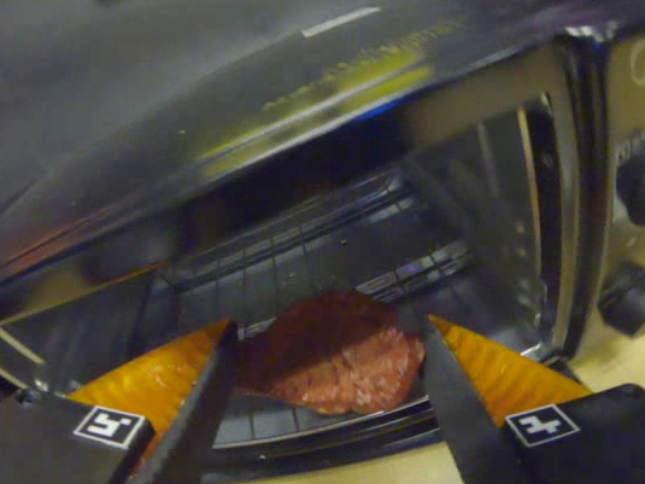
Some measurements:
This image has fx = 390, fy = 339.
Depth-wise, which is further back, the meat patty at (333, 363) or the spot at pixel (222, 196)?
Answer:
The meat patty at (333, 363) is further.
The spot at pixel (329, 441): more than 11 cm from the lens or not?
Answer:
Yes.
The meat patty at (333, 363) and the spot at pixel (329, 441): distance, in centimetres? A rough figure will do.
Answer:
About 5 cm, straight-line.
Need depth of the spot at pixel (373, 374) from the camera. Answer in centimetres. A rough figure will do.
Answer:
The camera is 16 cm from the spot at pixel (373, 374).
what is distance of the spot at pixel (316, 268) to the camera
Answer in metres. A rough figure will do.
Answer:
0.26 m or so.
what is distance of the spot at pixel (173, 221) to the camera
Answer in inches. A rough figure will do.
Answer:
3 in.
